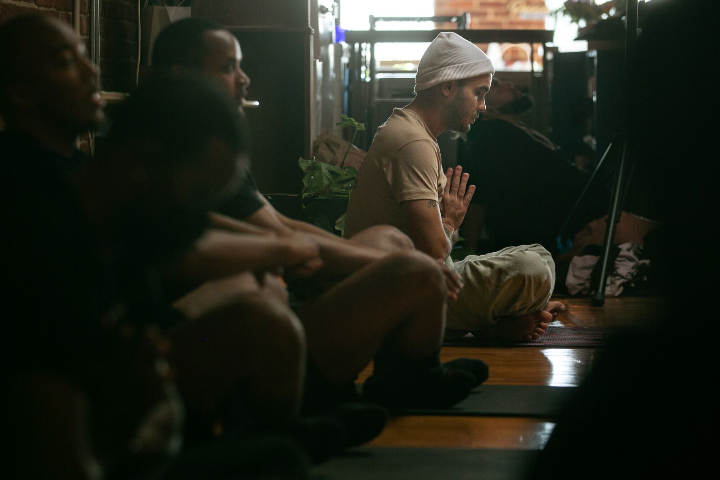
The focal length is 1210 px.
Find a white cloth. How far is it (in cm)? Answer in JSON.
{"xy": [614, 277], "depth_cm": 465.2}
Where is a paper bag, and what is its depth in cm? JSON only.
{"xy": [157, 25], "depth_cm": 418.6}
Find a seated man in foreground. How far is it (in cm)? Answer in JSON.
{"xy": [365, 272], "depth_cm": 260.2}
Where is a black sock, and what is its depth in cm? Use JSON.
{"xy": [420, 387], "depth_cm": 279.6}
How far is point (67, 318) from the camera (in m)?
1.976
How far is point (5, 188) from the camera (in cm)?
201.7
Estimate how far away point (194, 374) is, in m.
2.233
